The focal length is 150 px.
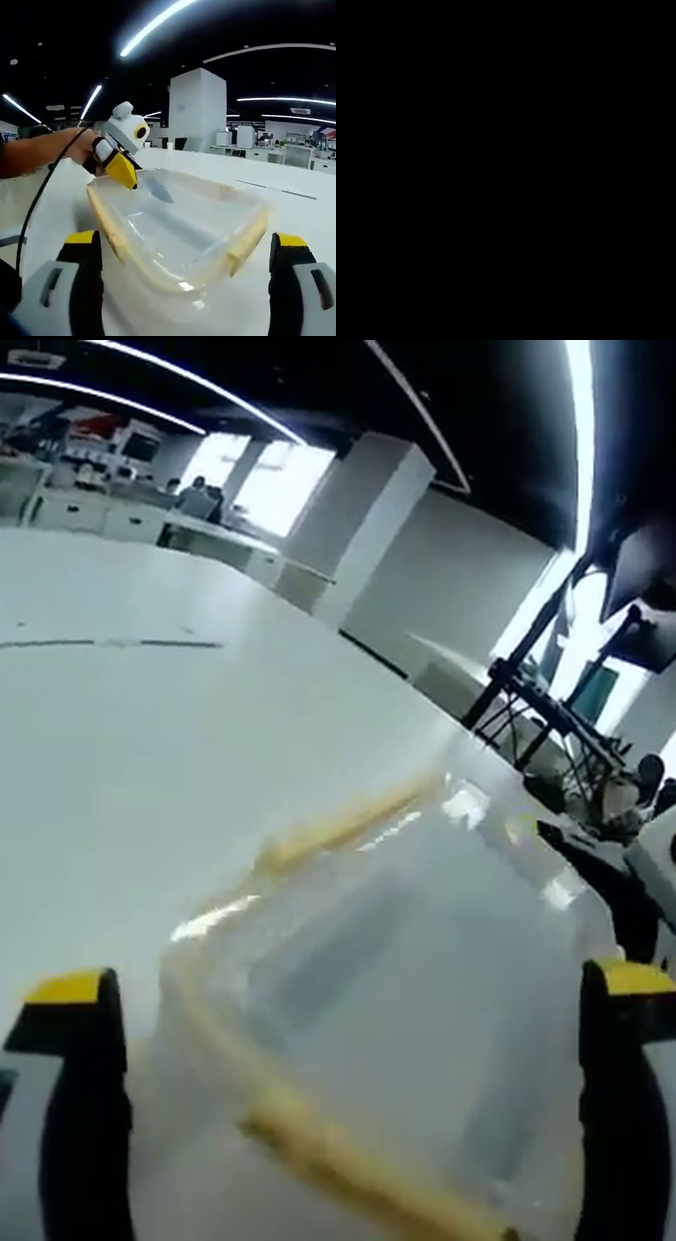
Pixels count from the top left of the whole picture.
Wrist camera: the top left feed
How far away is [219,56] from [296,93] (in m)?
2.71

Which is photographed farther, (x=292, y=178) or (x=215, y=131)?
(x=215, y=131)

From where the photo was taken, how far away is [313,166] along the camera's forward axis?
4.438 feet

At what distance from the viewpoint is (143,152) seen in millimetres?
1333

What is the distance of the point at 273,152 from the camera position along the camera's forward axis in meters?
1.97

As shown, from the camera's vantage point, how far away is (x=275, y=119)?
16.273 ft

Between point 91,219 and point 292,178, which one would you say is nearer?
point 91,219

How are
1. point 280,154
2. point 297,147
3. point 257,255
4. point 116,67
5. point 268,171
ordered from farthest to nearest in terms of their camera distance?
point 116,67, point 280,154, point 297,147, point 268,171, point 257,255

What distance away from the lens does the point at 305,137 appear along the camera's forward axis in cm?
397.4

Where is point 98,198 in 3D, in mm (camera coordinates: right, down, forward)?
(-70, 29, 134)

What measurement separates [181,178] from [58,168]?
0.80 m

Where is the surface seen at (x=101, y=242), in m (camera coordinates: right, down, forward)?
(-0.095, 0.102, 0.173)

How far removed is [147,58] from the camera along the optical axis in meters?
2.67

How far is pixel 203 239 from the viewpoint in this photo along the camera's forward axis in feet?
0.61

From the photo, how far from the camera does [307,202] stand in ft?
0.79

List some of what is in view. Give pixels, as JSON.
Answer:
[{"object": "clear storage box", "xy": [178, 234]}]

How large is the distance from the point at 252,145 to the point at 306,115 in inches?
185.31

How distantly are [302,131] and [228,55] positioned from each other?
4.97 meters
